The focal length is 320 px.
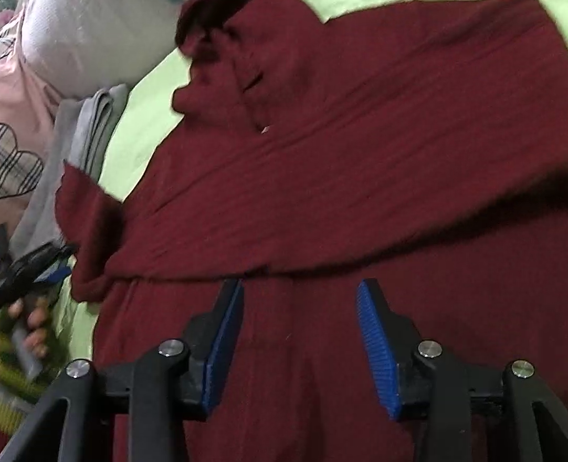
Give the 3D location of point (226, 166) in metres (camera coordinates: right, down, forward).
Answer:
(-0.051, -0.056, 0.278)

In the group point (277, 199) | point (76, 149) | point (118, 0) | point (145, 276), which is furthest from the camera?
point (76, 149)

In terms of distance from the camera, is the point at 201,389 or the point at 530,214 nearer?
the point at 201,389

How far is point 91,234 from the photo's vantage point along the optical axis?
1.120 ft

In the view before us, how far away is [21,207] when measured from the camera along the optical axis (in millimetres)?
597

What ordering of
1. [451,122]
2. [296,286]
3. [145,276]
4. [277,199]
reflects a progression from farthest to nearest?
1. [145,276]
2. [277,199]
3. [296,286]
4. [451,122]

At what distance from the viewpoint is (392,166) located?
0.171 m

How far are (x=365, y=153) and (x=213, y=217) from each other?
0.439 feet

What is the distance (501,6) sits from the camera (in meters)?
0.145

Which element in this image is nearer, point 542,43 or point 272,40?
point 542,43

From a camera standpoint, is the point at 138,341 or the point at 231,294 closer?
the point at 231,294

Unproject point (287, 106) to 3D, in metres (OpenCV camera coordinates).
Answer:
(0.002, -0.108, 0.268)

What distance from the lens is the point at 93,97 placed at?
0.554 m

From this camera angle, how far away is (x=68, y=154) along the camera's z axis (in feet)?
1.984

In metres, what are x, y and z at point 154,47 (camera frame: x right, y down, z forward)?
(-0.251, -0.339, 0.504)

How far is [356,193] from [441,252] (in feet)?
0.205

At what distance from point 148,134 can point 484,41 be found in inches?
17.93

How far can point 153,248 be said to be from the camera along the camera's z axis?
11.76 inches

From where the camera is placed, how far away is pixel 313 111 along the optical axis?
0.785 feet

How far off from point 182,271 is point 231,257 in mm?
55

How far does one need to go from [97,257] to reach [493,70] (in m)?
0.418

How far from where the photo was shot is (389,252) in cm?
15.7

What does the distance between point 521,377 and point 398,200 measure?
4.51 inches
